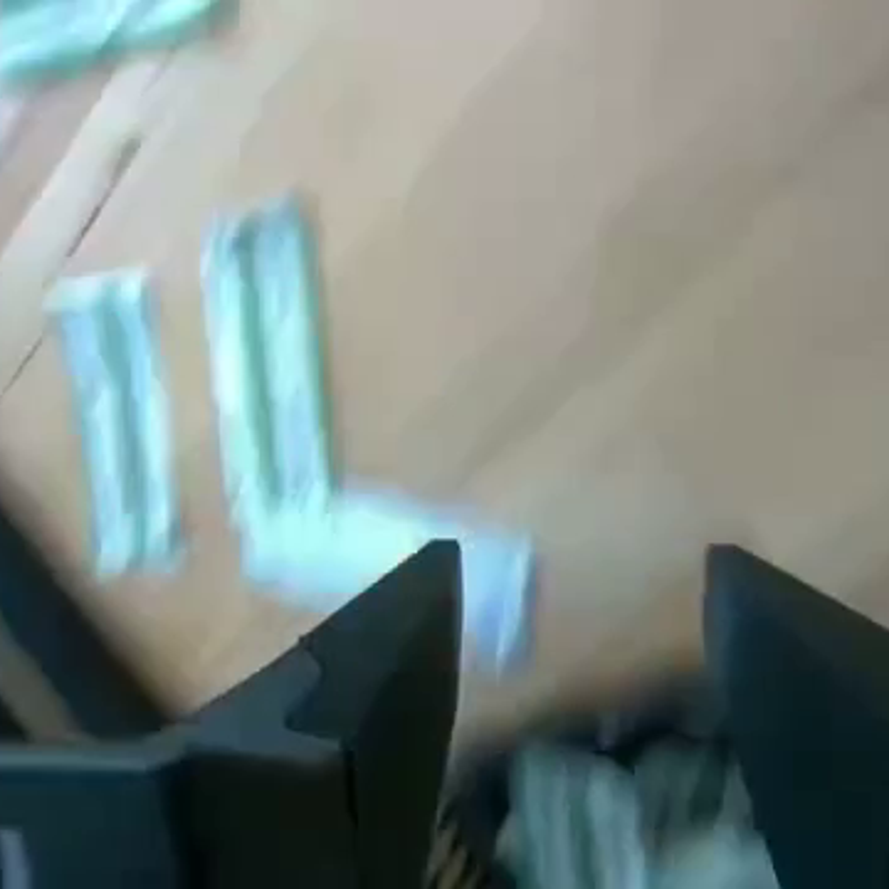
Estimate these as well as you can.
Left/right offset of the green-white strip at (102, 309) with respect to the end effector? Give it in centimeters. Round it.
left: 15
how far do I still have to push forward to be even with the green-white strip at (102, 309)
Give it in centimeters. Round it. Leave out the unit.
16
